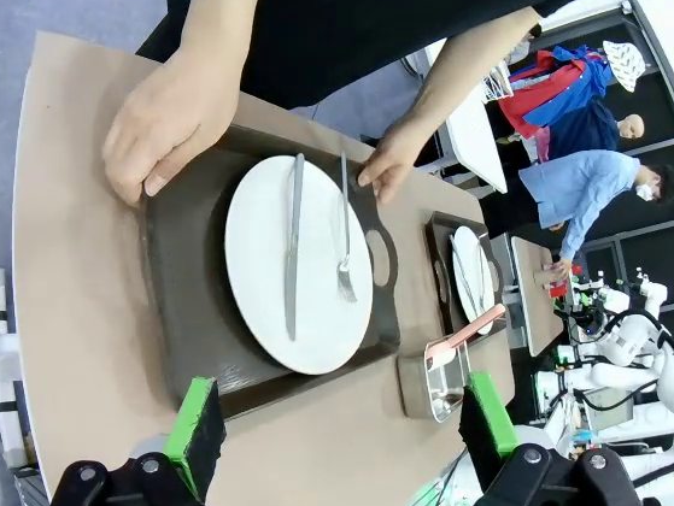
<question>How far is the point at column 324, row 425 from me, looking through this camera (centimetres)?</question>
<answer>I'd say 49.7 centimetres.</answer>
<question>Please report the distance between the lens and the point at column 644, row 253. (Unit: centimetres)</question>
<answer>Close to 387.4 centimetres.</answer>
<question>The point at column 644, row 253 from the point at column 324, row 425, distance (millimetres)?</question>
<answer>That's roughly 4721 millimetres.</answer>
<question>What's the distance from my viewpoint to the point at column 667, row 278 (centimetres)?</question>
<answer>The point at column 667, row 278 sits about 373.0 centimetres away.</answer>
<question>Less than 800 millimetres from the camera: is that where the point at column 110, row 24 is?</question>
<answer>no</answer>
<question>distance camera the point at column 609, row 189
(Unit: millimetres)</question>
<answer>1724 millimetres, roughly.</answer>
